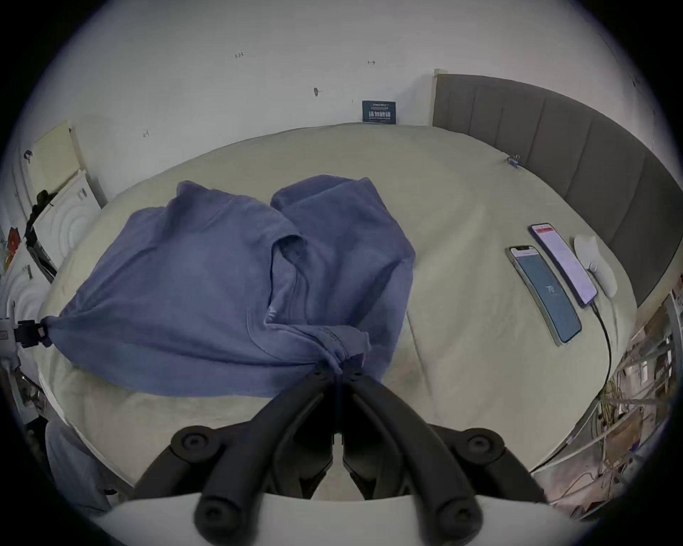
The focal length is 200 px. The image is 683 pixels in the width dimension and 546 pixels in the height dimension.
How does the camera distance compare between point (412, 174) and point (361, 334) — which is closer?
point (361, 334)

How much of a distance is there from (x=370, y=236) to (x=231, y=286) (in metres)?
0.134

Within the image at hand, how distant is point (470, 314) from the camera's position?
15.7cm

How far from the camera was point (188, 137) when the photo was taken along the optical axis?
68.8 centimetres

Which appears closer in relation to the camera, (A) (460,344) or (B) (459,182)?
(A) (460,344)

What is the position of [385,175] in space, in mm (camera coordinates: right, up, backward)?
(77, 171, -322)

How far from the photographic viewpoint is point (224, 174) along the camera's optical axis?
0.407 meters

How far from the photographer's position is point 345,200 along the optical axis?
0.203 metres

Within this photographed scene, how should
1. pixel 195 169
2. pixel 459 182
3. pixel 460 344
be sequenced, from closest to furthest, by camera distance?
pixel 460 344 < pixel 459 182 < pixel 195 169

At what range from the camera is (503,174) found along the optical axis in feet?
1.094

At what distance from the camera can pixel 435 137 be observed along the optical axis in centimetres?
53.1

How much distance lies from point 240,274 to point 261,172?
0.306 m

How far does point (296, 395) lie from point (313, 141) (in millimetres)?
638

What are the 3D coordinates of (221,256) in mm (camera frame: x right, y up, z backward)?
(-117, 17, -173)

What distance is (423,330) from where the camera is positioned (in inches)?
6.01

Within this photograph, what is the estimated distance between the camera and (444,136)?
539 millimetres

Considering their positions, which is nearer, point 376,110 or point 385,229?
point 385,229

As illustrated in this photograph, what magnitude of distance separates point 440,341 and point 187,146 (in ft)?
4.223

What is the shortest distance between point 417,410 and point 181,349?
19.9 centimetres

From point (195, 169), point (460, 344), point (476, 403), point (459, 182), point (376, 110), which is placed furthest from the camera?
point (376, 110)

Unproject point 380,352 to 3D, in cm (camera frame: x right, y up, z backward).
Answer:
(2.7, -5.5, -13.0)

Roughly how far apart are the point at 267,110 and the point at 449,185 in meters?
0.920

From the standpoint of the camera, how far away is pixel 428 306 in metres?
0.166
